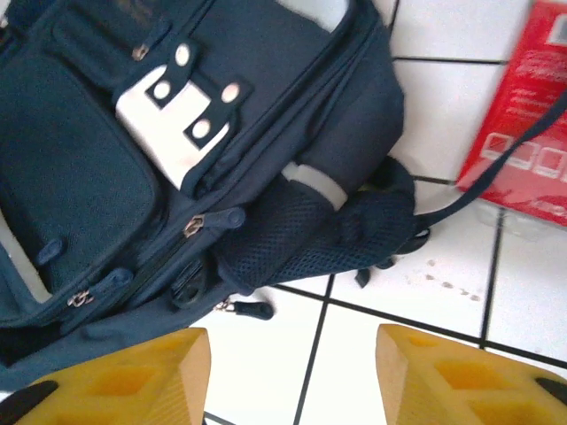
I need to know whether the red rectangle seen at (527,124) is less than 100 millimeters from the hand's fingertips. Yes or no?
no

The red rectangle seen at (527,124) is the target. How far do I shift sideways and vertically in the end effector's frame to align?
right: 162 millimeters, up: 24 millimeters

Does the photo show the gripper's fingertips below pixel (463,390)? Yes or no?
no

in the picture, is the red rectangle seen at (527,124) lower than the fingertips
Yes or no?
no

